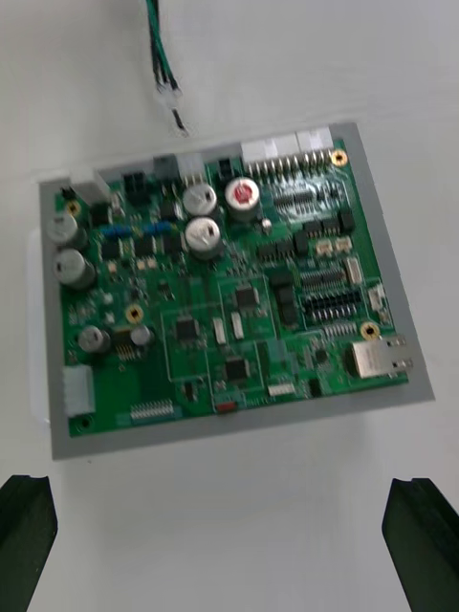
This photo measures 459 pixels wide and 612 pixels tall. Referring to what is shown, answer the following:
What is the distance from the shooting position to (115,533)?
12.12 inches

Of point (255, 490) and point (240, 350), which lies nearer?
point (240, 350)

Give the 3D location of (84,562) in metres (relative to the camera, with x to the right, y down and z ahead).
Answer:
(-0.114, 0.210, 0.304)

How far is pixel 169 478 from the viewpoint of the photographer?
314 millimetres

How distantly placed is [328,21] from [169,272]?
38.9cm

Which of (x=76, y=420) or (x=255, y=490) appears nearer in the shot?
(x=76, y=420)

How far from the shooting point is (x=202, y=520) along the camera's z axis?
0.998 feet

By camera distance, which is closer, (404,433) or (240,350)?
(240,350)

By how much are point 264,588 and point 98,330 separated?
0.815ft

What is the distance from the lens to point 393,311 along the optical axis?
18.7 centimetres

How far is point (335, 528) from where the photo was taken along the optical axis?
294 millimetres

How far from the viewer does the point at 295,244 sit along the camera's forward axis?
19.8 centimetres

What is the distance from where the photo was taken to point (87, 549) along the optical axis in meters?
0.31

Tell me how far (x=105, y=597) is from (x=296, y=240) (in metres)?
0.32

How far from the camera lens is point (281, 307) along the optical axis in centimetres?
19.6

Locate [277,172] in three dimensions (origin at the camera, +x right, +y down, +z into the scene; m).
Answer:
(0.030, -0.075, 0.208)

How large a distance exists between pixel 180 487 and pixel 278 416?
172 millimetres

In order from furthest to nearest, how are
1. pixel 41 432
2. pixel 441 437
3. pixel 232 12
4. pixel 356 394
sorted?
pixel 232 12, pixel 41 432, pixel 441 437, pixel 356 394

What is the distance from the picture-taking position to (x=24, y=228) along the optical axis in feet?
1.25

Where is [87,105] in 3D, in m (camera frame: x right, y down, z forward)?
(-0.151, -0.223, 0.412)

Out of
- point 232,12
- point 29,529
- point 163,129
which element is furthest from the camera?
point 232,12

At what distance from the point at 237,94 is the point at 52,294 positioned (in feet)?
1.02

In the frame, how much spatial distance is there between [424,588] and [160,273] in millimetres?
168
